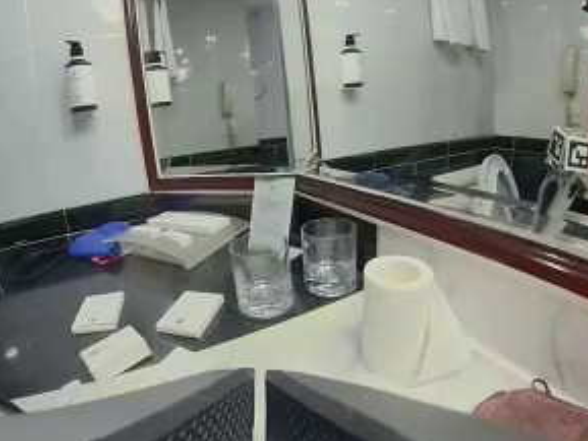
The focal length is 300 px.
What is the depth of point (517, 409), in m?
0.172
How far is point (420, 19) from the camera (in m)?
0.990
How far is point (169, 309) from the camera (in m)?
0.401
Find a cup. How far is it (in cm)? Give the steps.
Location: (328, 240)
Edges: (304, 258), (355, 258)
Size in the image = 355 − 304 = 51 px
True size ≈ 6.8 cm
Distance from the camera = focal length × true size / size in the image = 300 × 6.8 / 51 = 40.0 cm
